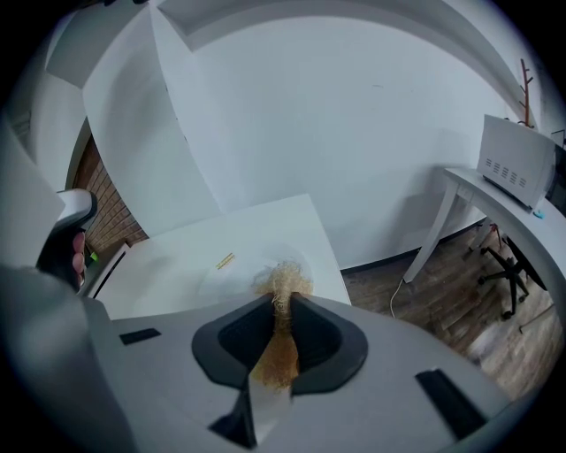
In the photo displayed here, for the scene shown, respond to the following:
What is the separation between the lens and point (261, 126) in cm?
36.1

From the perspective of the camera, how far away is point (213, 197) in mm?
322

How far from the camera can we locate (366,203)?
0.526 meters

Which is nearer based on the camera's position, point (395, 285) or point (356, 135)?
point (356, 135)

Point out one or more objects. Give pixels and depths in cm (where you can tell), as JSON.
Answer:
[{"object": "plate", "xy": [232, 276]}, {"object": "scrubber", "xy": [281, 281], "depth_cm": 10.7}]

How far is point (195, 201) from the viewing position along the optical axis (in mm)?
325

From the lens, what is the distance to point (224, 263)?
20.7cm

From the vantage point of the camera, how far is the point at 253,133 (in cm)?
37.1

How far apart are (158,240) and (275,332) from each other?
0.495m

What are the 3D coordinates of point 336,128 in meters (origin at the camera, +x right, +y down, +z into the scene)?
(0.174, -0.321, 0.361)

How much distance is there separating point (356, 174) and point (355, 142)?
12.2cm

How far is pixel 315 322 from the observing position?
69 millimetres

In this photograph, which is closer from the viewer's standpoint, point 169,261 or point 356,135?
point 169,261

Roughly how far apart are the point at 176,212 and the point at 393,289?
46.50 inches

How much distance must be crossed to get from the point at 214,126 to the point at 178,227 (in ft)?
1.133

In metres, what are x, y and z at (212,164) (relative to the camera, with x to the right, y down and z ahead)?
(-0.193, -0.174, 0.324)

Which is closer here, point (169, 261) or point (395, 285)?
point (169, 261)

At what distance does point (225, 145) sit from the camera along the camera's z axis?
0.388 metres
